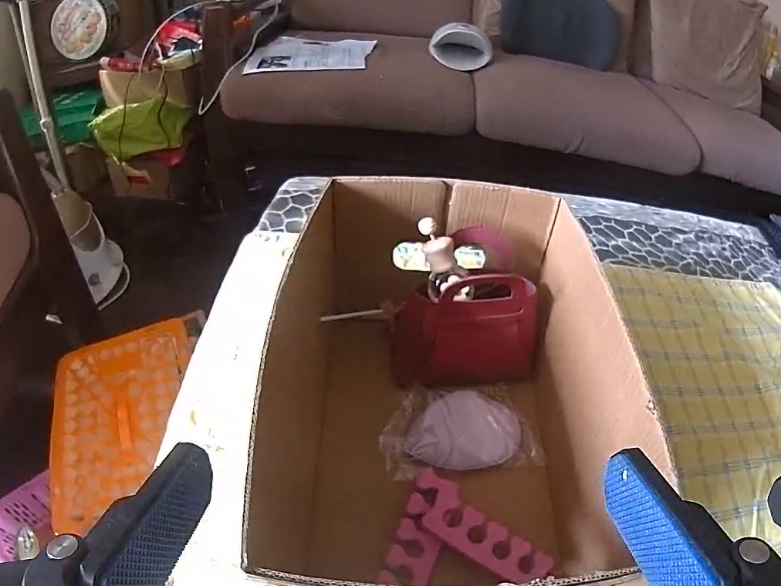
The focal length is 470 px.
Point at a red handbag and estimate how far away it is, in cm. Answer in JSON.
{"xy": [447, 341], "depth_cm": 35.4}
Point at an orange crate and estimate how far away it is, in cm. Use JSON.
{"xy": [117, 387], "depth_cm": 60.9}
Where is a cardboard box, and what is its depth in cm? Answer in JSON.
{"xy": [323, 505], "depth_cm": 30.6}
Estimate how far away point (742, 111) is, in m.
1.321
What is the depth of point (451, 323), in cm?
34.8
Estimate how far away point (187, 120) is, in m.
1.138
